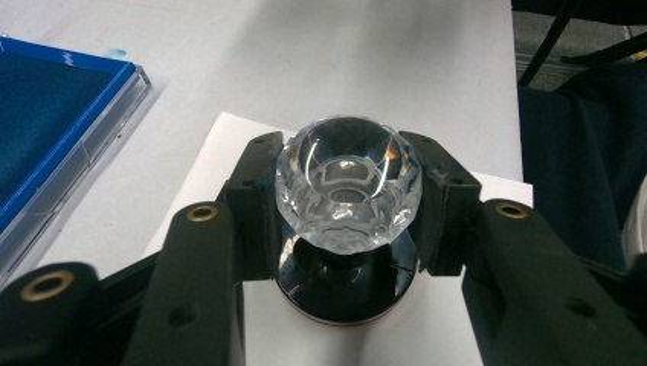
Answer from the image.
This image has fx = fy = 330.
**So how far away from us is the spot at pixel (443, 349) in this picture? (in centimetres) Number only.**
11.4

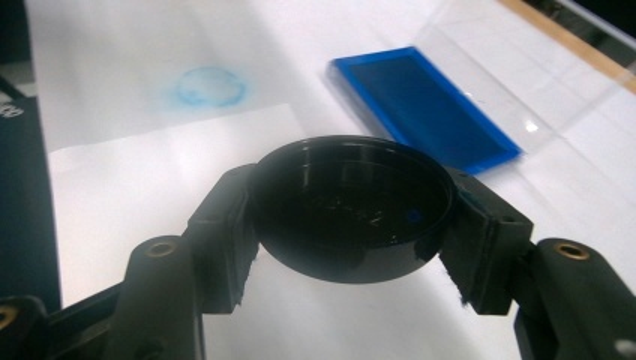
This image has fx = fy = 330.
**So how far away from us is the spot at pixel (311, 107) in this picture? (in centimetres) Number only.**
24.5

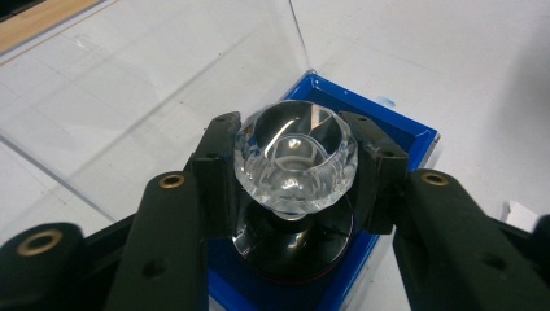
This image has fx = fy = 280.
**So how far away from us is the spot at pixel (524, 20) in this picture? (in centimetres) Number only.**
23.0

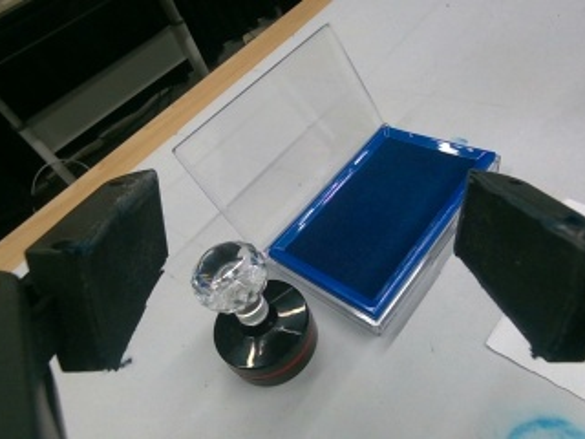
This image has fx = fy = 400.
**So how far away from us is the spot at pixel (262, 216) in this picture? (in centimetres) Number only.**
27.5

